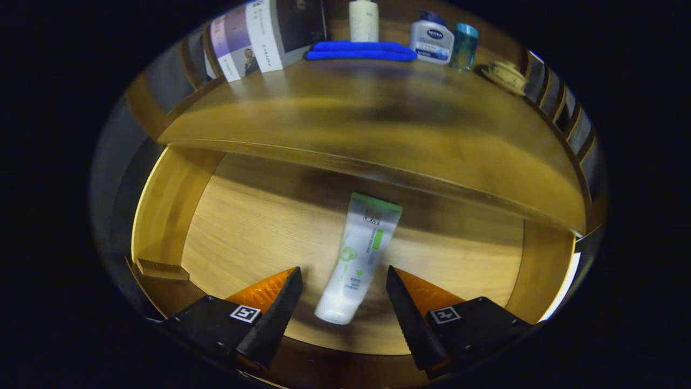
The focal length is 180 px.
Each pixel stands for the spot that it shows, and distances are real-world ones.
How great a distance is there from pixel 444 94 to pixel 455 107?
0.02 m

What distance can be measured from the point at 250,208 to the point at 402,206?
0.18 metres

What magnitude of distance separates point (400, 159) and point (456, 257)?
0.517ft

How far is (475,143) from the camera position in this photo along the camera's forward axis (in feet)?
0.25

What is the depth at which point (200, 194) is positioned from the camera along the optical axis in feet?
0.67

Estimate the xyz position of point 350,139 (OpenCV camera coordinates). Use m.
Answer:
(0.000, -0.033, 0.078)

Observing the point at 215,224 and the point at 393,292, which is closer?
the point at 393,292

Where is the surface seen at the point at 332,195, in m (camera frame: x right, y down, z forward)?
(-0.018, -0.008, 0.198)

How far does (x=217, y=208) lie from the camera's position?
7.85 inches

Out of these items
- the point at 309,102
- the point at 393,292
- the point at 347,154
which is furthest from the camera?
the point at 393,292

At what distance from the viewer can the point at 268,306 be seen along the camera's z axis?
0.258 ft

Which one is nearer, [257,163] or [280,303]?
[280,303]

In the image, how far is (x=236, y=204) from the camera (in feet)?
0.66

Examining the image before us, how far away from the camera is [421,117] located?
8.5 centimetres

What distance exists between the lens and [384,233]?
16.5cm

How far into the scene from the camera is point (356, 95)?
9.7cm

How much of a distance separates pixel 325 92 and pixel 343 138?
5.9 centimetres

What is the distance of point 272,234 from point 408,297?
157mm

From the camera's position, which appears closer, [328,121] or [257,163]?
[328,121]

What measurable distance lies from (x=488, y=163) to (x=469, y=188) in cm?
2.6

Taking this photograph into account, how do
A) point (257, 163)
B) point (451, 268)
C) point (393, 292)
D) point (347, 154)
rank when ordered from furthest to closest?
1. point (257, 163)
2. point (451, 268)
3. point (393, 292)
4. point (347, 154)

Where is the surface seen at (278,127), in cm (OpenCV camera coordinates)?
(-4.0, -4.8, 8.6)

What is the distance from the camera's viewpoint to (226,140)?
85 millimetres
